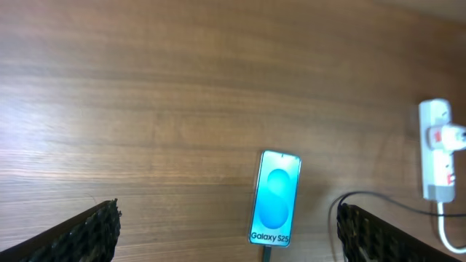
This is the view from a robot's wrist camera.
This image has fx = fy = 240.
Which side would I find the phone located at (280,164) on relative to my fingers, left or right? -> The answer is right.
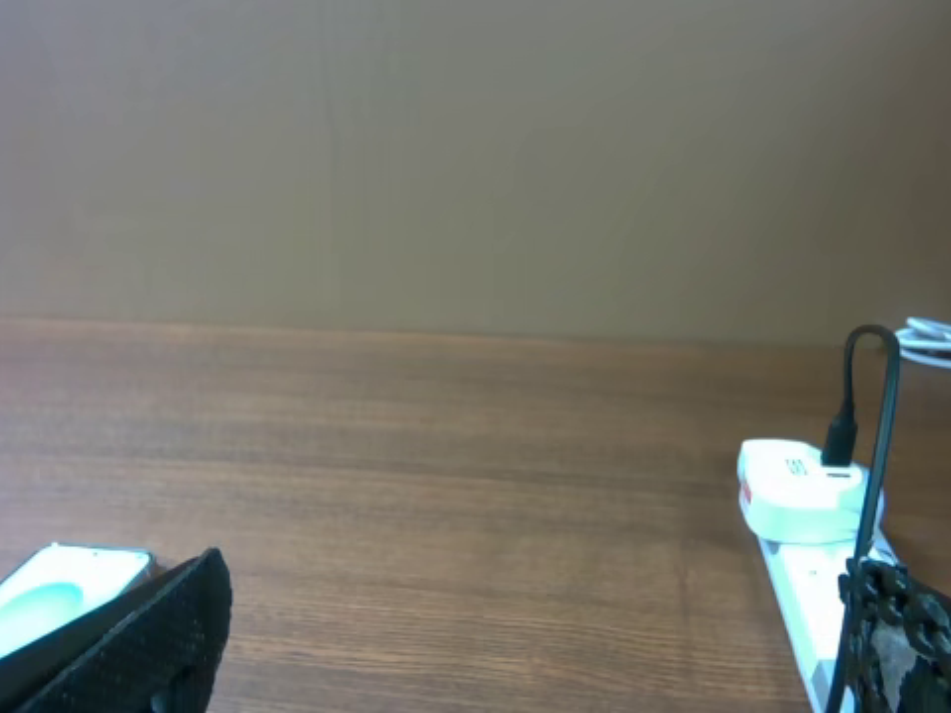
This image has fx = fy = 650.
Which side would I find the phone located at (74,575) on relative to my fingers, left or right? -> The answer is left.
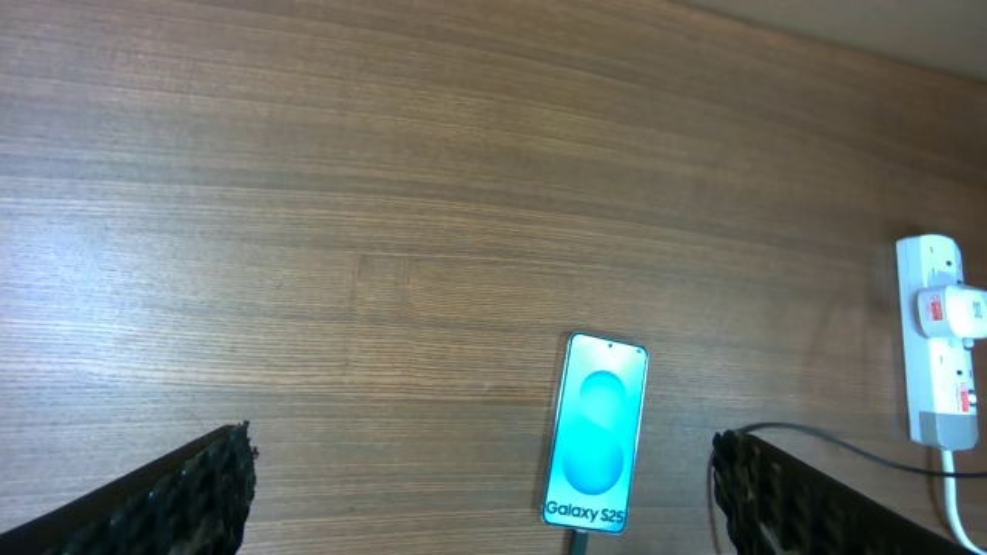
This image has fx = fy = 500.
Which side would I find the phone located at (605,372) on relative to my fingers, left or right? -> The answer is right.
